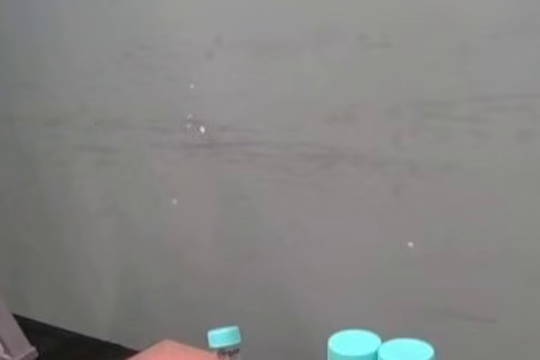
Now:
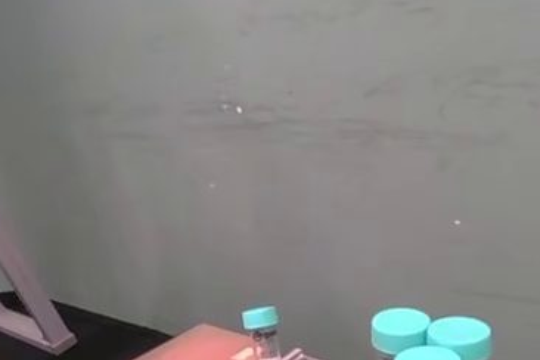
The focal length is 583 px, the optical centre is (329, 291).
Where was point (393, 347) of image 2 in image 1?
out of view
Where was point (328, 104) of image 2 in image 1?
[290, 128]
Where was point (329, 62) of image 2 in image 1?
[292, 89]
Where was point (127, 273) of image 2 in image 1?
[87, 286]
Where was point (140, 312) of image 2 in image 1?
[99, 324]
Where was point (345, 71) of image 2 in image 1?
[307, 98]
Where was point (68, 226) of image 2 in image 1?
[26, 237]
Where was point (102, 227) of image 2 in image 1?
[62, 240]
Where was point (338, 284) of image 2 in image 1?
[297, 300]
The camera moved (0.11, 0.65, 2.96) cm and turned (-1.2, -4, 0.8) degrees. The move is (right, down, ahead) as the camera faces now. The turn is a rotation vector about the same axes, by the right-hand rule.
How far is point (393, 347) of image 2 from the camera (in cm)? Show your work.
In image 1: out of view, so can't triangulate
Depth by eye: about 31.9 cm
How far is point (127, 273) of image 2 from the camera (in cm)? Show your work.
In image 1: (87, 286)
Lens distortion: small
With the camera's turn undone = (87, 286) rotated by (1.2, 4, -0.8) degrees = (133, 277)
Parallax in x = 133 - 127 = 6 px, too small to triangulate
Depth by eye: about 114.6 cm
